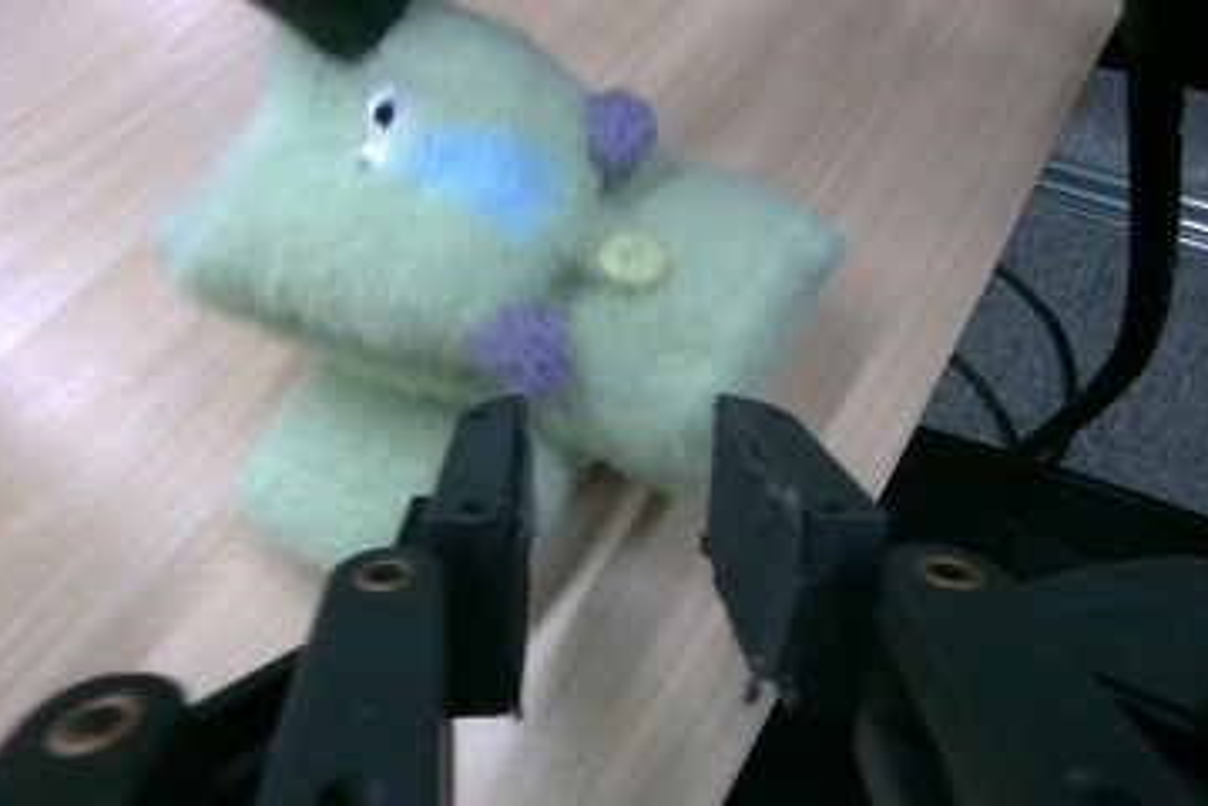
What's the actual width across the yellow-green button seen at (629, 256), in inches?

0.5 inches

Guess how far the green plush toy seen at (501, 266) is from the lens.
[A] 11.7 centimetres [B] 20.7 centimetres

[A]

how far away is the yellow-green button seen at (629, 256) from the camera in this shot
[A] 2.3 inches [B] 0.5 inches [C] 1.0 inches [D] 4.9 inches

[D]

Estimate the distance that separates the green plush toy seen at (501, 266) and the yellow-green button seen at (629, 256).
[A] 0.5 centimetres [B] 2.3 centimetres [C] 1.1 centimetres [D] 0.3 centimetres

[B]

